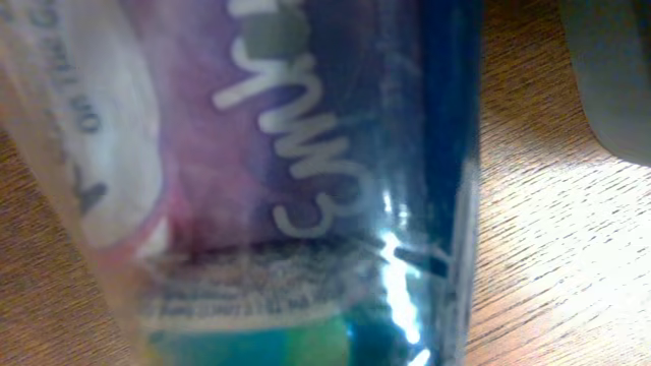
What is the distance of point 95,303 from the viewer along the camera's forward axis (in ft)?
0.38

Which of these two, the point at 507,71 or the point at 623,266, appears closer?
the point at 507,71

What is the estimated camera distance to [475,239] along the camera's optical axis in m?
0.12

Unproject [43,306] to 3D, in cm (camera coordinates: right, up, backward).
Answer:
(-9.8, -4.3, -11.4)

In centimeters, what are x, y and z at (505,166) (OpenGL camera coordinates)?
(6.3, 0.6, -11.5)

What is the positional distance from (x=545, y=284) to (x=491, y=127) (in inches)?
2.74

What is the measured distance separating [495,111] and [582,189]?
0.05 metres

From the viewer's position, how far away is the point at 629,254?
5.12 inches

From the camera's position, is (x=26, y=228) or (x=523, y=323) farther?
(x=523, y=323)

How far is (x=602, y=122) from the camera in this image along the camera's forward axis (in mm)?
105

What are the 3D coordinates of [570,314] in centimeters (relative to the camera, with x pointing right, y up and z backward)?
(10.1, -5.4, -13.5)

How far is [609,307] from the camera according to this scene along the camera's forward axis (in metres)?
0.14

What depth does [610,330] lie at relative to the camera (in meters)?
0.14

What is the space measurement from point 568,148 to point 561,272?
5.0 centimetres

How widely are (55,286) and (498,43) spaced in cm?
16.8

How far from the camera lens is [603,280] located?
0.13 meters

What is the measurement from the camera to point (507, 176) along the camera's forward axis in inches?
4.58

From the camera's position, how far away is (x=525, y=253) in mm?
126

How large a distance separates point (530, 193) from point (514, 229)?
0.01 meters
